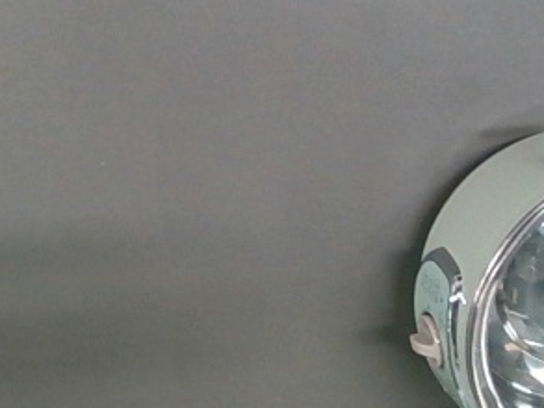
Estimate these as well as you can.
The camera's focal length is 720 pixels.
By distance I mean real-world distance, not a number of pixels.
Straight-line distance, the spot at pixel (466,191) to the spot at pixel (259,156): 162 millimeters.
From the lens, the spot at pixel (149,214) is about 577 millimeters away.
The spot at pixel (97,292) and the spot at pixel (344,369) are 221 millimeters apart.
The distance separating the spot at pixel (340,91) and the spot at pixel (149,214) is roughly 181 millimeters.
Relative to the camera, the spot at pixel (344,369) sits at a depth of 625 millimeters.
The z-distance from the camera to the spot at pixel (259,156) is 572 millimeters.
